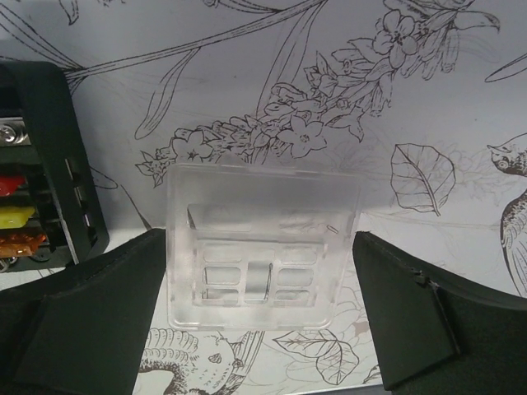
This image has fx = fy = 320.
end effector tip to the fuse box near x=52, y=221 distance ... 82 millimetres
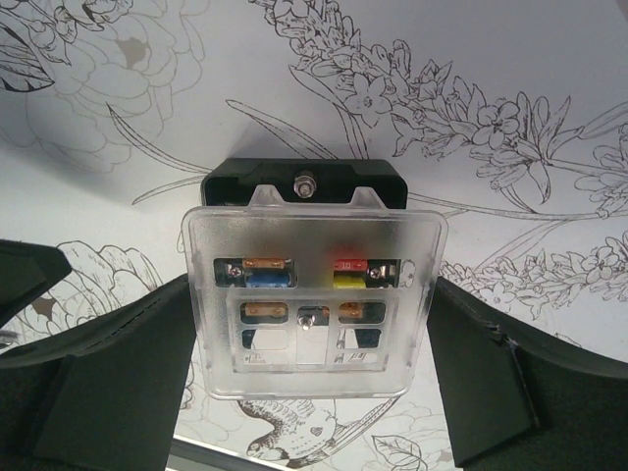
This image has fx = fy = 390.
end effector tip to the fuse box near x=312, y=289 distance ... 21 millimetres
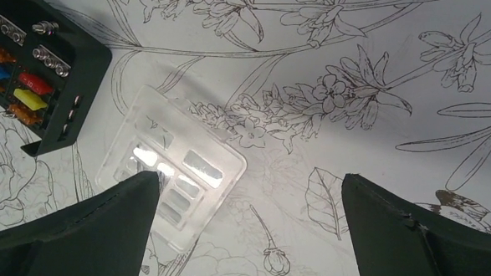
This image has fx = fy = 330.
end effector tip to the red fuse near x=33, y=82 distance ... 160 millimetres
